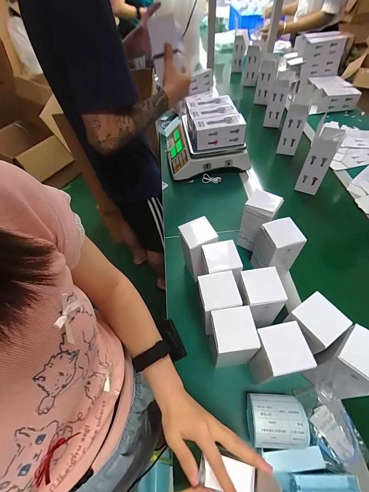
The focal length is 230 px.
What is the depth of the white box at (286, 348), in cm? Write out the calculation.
Edge pixels: (248, 365), (309, 348)
Real size: about 12.2 cm
Size in pixels = sqrt((309 - 248)^2 + (365 - 348)^2) = 63 px
Distance from the camera = focal length * real size / size in pixels = 230 * 12.2 / 63 = 44.5 cm
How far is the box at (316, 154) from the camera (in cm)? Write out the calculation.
Edge pixels: (326, 113), (296, 191)
Real size: about 26.8 cm
Size in pixels = sqrt((326 - 296)^2 + (191 - 113)^2) = 84 px
Distance from the camera = focal length * real size / size in pixels = 230 * 26.8 / 84 = 73.4 cm
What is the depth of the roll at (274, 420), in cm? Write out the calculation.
Edge pixels: (247, 420), (308, 421)
Real size: about 11.1 cm
Size in pixels = sqrt((308 - 247)^2 + (421 - 420)^2) = 61 px
Distance from the camera = focal length * real size / size in pixels = 230 * 11.1 / 61 = 41.9 cm
